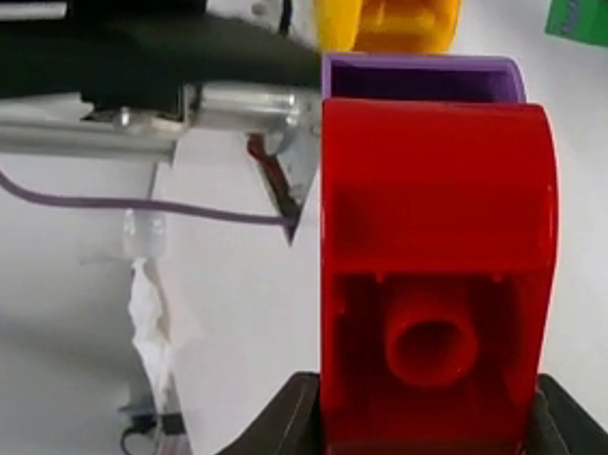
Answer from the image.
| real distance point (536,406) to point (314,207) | 54.0 centimetres |
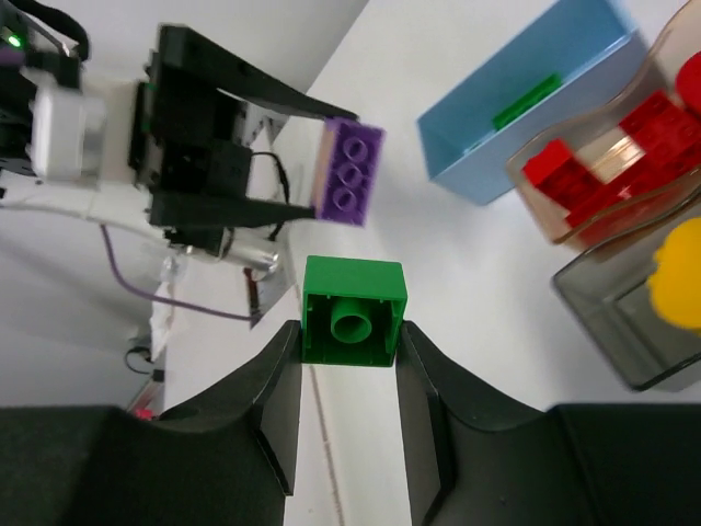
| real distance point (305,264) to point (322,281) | 48.9 centimetres |
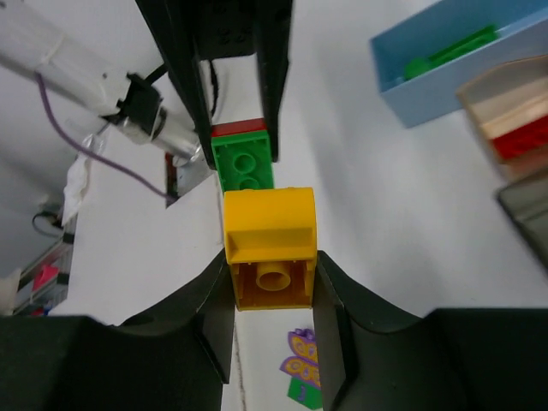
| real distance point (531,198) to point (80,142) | 102.9 centimetres |
